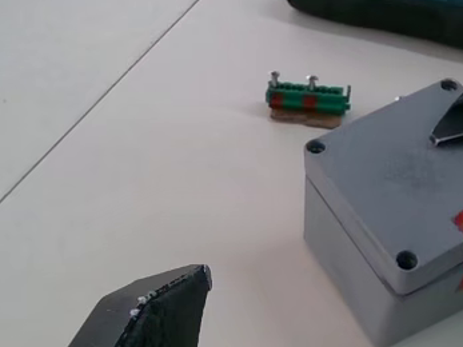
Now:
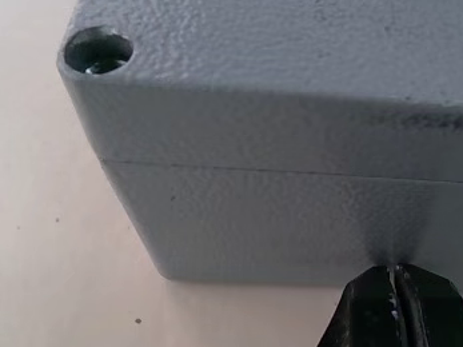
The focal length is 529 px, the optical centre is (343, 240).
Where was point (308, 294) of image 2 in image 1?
out of view
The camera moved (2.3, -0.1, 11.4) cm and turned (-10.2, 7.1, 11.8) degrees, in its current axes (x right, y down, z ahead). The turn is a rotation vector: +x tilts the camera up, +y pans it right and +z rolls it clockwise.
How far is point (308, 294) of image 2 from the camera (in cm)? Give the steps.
Same point in image 1: out of view, so can't triangulate
Depth by eye ≈ 11.5 cm
